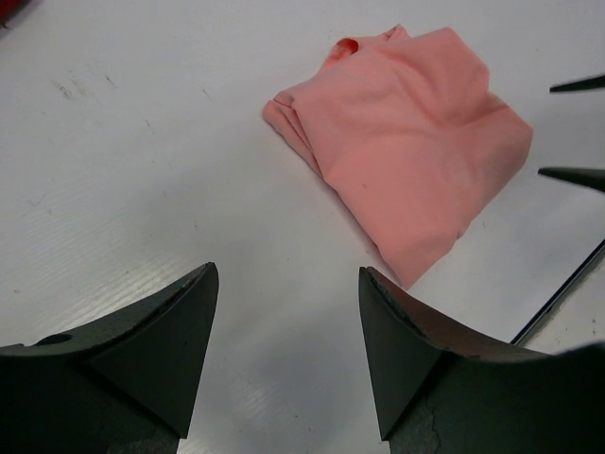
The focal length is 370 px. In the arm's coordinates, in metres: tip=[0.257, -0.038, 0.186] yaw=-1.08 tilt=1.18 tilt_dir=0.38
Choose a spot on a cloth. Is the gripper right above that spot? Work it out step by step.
Cloth: at (398, 122)
Where the gripper would land: (243, 307)
Offset right in the picture ≈ 0.147 m
Offset up in the picture ≈ 0.190 m
Picture right, in the arm's axes = (cos(yaw), sin(yaw)) = (cos(-1.08), sin(-1.08)) = (0.471, -0.882)
Picture up, in the arm's axes = (-sin(yaw), cos(yaw)) = (0.882, 0.471)
Move = offset right * picture right + offset up * picture up = 0.147 * (0.471, -0.882) + 0.190 * (0.882, 0.471) = (0.237, -0.040) m
Target = tip + move = (0.257, -0.038) + (0.237, -0.040) = (0.494, -0.078) m
Length of the move = sqrt(0.237^2 + (-0.040)^2) = 0.240 m
Lined up (within 0.02 m)? 0.240 >= 0.02, so no
